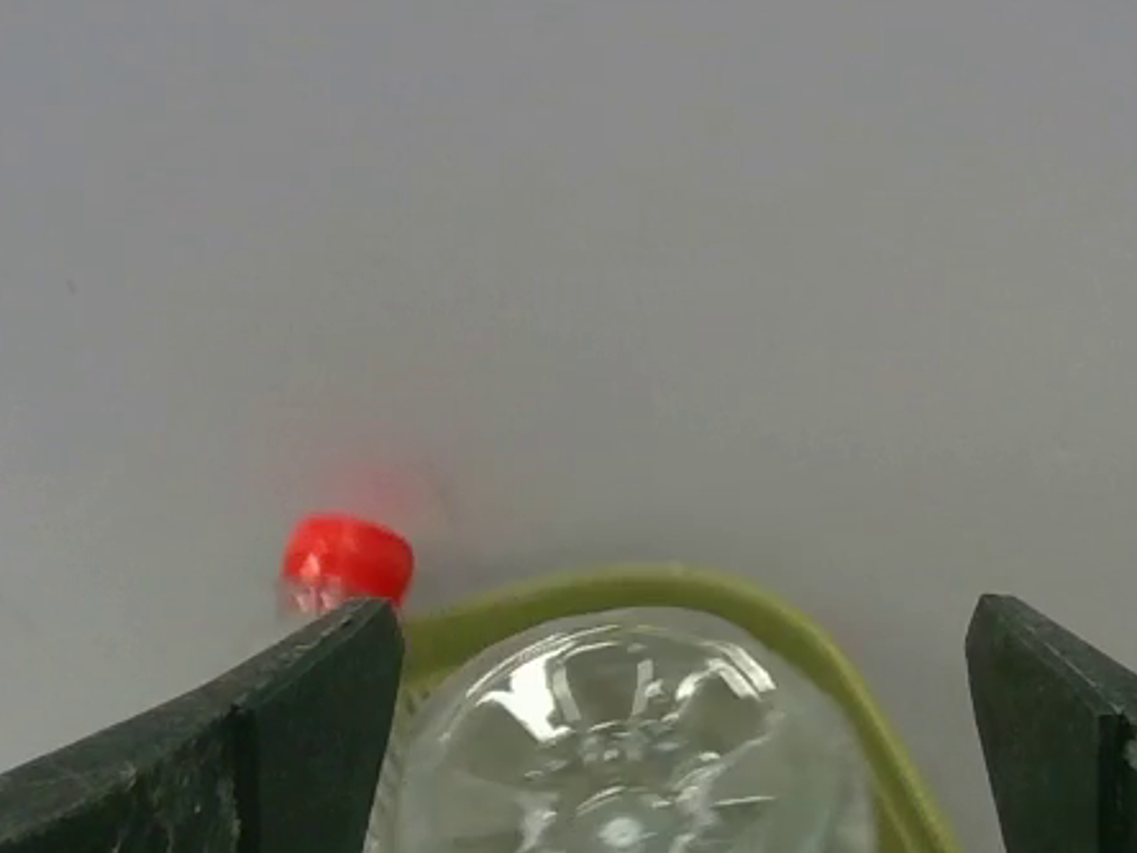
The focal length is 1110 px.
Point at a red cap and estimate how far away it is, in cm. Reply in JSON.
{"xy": [346, 557], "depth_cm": 28.0}
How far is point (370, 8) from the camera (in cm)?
23.7
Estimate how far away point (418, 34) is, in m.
0.24
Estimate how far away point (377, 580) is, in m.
0.28
